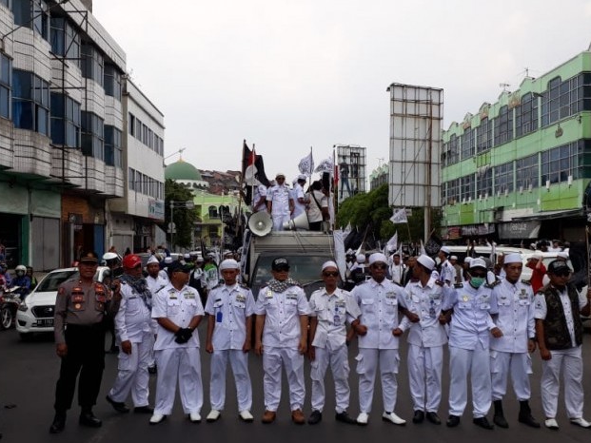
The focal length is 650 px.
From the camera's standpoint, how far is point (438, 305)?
23.3 ft

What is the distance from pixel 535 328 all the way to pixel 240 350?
10.2 ft

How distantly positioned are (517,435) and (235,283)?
10.7 ft

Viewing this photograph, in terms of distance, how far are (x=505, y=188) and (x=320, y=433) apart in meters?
41.4

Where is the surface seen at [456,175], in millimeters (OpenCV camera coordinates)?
(13783, -3951, 56211)

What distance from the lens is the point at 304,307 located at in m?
6.92

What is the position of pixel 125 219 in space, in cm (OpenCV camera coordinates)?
(-1131, -16, 4290)

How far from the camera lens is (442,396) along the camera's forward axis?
8.20 m

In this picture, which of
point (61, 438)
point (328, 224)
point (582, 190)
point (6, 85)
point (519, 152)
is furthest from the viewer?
point (519, 152)

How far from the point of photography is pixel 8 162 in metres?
21.6

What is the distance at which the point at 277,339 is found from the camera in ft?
22.6

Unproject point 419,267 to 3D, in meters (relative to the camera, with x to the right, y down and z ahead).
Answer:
(1.37, 0.51, 7.23)

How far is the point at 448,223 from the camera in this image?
5769 centimetres

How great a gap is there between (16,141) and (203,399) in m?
19.0

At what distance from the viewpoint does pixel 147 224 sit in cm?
5120

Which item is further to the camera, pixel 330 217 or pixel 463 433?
pixel 330 217

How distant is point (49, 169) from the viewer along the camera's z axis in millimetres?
25282

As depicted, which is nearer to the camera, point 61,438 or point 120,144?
point 61,438

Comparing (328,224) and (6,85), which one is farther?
(6,85)

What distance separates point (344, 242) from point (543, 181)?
27384mm

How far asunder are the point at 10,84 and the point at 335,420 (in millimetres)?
20019

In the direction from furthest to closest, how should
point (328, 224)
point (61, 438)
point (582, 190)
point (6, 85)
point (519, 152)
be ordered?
1. point (519, 152)
2. point (582, 190)
3. point (6, 85)
4. point (328, 224)
5. point (61, 438)

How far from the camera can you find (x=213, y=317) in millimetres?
7076
